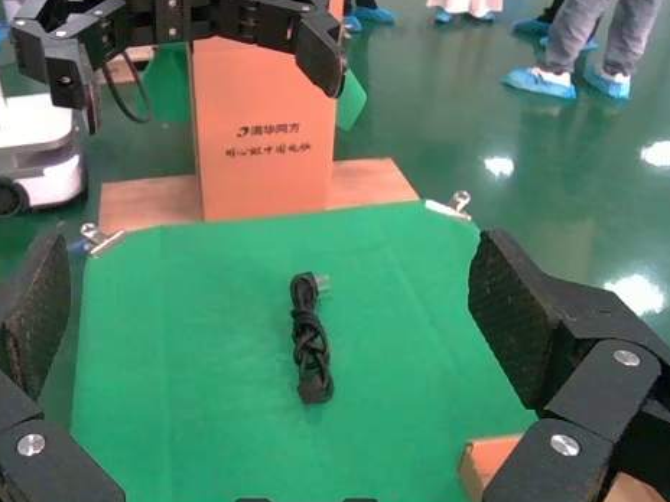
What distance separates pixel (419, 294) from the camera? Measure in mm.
I'd say 883 mm.
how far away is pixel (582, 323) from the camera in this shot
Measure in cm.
Pixel (582, 323) sits about 11.9 cm away.
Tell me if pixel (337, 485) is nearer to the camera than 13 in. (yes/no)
No.
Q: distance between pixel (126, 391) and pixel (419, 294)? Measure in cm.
The distance is about 40.6 cm.
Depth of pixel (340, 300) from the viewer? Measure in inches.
Close to 33.9 in.
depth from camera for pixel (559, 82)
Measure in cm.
Looks like 276.1 cm.
